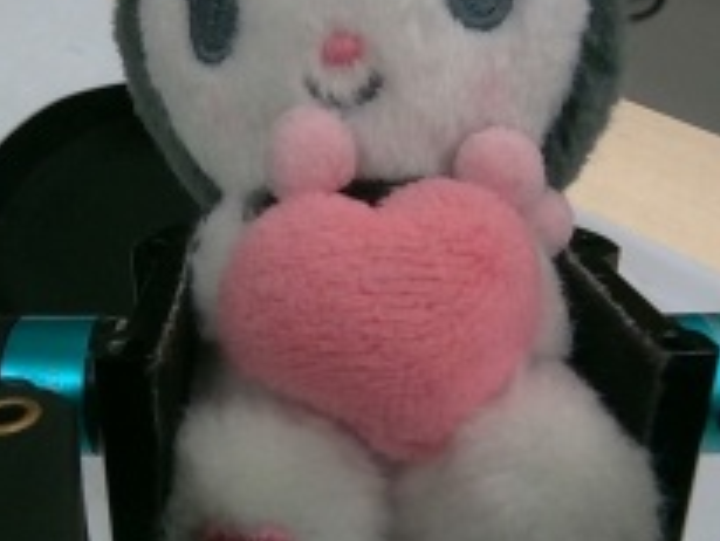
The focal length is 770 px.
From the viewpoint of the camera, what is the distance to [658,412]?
0.08m

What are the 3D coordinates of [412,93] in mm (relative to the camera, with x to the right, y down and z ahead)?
(5, -19, 82)

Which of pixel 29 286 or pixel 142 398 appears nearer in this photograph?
pixel 142 398

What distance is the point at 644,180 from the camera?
0.38 metres

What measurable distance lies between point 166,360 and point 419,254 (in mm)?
28

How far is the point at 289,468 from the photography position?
7.4 cm

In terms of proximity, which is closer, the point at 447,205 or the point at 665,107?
the point at 447,205

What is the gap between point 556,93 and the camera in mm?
87

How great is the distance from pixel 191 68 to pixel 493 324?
0.144ft

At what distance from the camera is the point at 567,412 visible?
0.252ft

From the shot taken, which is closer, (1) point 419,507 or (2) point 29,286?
(1) point 419,507

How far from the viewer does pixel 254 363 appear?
76 mm

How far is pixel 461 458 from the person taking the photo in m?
0.07

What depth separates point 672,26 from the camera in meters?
1.26

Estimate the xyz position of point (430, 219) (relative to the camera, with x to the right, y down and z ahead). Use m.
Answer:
(0.007, -0.005, 0.075)

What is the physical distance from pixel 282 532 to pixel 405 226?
0.103 feet

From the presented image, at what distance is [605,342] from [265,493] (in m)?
0.04
